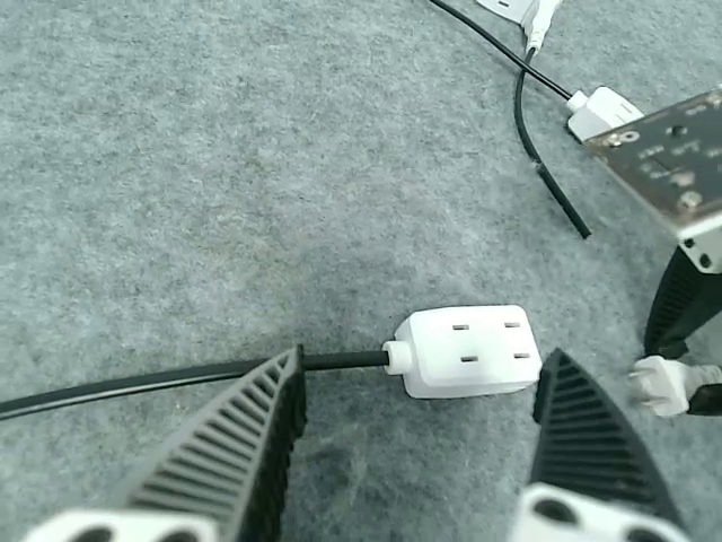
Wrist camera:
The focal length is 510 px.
**Question:** how much behind the point at [130, 496] is the point at [466, 516]
**Answer:** ~9.3 cm.

**Question:** At what distance from the camera does the white outlet socket at [469, 352] appear?
**Answer:** ~17.7 cm.

**Question:** Of the two, the point at [64, 195] and the point at [545, 98], which one is farther back?
**Answer:** The point at [545, 98].

